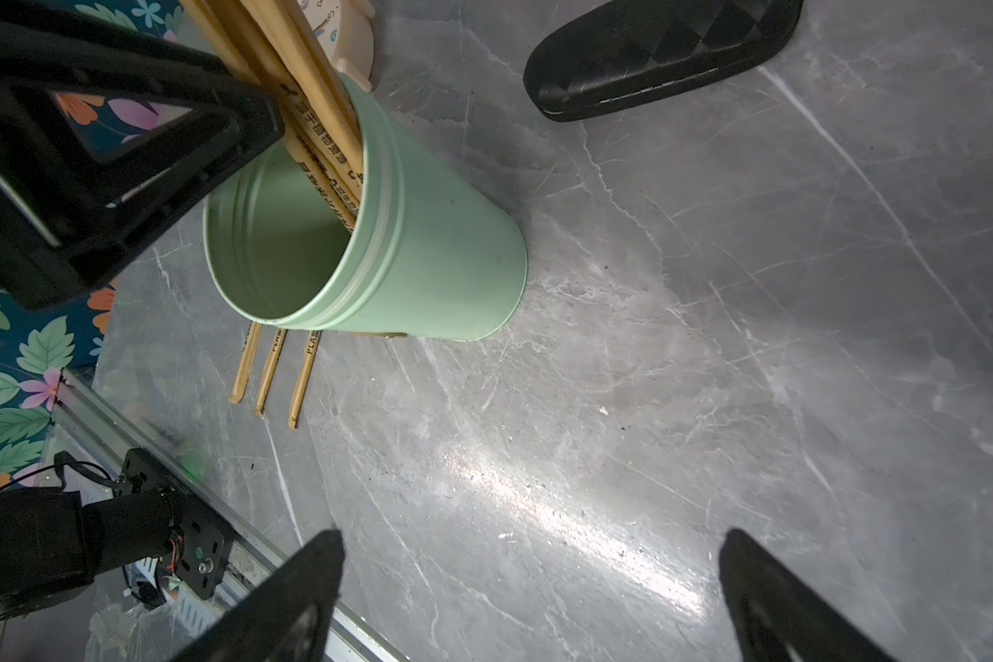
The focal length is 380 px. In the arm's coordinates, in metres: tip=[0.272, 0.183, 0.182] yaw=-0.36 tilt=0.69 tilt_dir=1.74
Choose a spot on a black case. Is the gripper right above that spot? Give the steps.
Black case: pixel (641, 51)
Spot straight below the gripper: (620, 448)
Offset right in the picture ≈ 0.023 m
Offset up in the picture ≈ 0.222 m
Picture right, in the arm's axes = (cos(yaw), sin(yaw)) = (cos(-0.36), sin(-0.36)) = (0.936, -0.352)
Picture up, in the arm's axes = (-sin(yaw), cos(yaw)) = (0.352, 0.936)
Move = offset right * picture right + offset up * picture up = 0.023 * (0.936, -0.352) + 0.222 * (0.352, 0.936) = (0.100, 0.200) m
New position = tip + move = (0.272, 0.183) + (0.100, 0.200) = (0.372, 0.383) m
Distance to move = sqrt(0.100^2 + 0.200^2) = 0.224 m
Lined up (within 0.02 m)? 0.224 >= 0.02, so no
